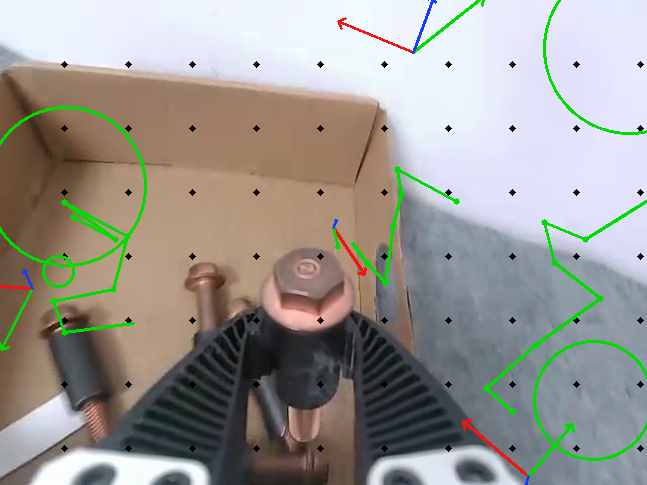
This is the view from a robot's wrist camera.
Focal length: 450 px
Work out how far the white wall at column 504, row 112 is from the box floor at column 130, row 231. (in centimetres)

21.9

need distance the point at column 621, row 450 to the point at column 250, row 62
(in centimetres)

30.2

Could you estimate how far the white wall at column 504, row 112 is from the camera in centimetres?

25.0

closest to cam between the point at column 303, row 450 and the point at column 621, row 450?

point at column 303, row 450

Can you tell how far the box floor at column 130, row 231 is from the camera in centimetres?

26.1

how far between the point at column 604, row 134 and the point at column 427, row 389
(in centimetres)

21.2

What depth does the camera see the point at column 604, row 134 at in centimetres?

24.3

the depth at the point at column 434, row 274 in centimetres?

28.7

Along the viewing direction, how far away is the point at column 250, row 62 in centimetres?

26.8

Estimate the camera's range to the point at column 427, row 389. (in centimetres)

9.6

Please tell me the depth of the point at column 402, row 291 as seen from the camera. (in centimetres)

20.3

